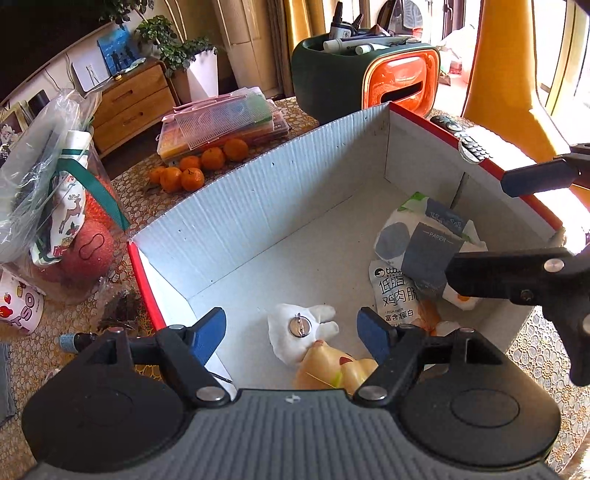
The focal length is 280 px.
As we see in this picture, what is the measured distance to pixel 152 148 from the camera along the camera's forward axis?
1.325 m

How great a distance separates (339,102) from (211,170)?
0.667 feet

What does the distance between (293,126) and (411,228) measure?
0.289 m

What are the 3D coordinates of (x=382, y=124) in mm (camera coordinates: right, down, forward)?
(95, -126, 257)

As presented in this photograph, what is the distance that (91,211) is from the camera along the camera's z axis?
0.290 m

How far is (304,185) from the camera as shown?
0.848 feet

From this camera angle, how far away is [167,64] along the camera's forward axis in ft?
3.640

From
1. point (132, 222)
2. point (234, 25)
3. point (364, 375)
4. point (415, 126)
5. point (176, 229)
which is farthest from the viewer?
point (234, 25)

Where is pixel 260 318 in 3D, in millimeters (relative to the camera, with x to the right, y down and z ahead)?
(-29, 67, 249)

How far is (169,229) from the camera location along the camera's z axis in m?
0.201

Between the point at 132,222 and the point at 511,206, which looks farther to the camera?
the point at 132,222

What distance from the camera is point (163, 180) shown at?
358mm

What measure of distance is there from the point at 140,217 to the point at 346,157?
29.5cm

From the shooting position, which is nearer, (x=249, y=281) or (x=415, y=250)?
(x=415, y=250)

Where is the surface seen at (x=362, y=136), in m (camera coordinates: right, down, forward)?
(0.071, -0.109, 0.255)

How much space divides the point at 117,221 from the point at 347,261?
0.776ft

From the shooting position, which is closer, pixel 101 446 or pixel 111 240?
pixel 101 446

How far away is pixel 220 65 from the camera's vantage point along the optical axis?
1404 mm

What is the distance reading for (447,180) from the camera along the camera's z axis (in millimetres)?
234

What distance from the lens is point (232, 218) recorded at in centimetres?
23.4

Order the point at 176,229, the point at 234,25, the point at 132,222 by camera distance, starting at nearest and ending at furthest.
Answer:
the point at 176,229, the point at 132,222, the point at 234,25

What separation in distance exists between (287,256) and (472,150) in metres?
0.310

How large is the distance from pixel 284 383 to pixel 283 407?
0.575ft
